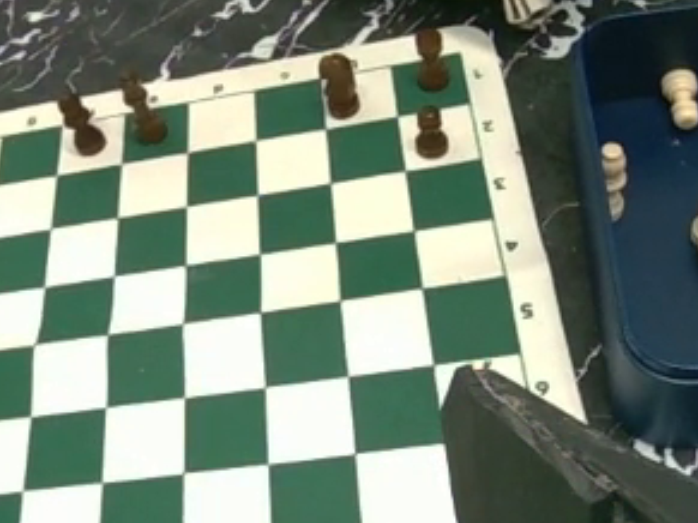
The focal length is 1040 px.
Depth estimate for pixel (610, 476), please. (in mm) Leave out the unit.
104
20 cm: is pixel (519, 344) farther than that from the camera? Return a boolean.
true
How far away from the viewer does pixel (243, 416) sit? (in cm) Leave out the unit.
45.3
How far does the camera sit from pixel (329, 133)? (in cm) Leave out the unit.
54.2
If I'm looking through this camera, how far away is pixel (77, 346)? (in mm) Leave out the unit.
486
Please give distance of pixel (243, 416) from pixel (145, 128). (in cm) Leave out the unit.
18.1
